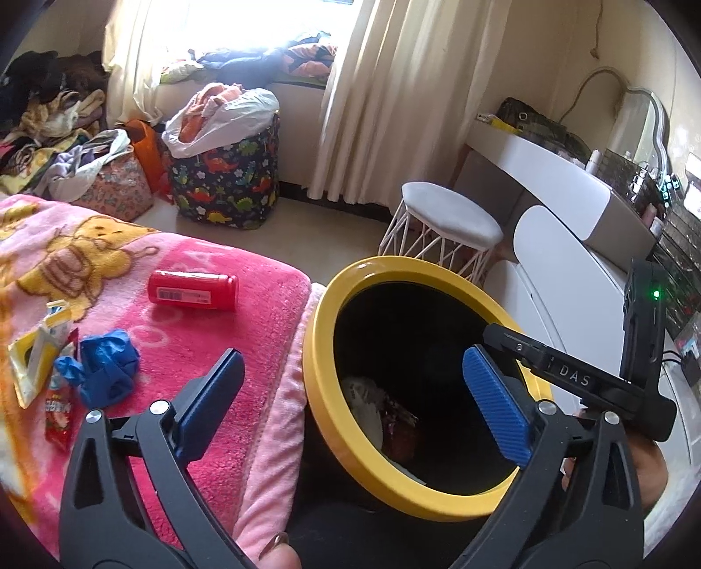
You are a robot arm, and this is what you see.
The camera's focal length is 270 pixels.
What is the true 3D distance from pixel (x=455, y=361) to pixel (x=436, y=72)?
around 1160 millimeters
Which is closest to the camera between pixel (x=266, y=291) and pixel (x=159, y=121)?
pixel (x=266, y=291)
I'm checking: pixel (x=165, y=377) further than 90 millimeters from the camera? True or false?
true
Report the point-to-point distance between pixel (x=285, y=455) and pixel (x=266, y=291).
around 165 millimeters
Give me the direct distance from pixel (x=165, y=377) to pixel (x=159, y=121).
around 1710 millimeters
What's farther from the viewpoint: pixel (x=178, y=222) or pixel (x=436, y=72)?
pixel (x=178, y=222)
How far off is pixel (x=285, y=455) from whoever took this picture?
around 165 millimeters
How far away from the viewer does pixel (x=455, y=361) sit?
around 335 millimeters
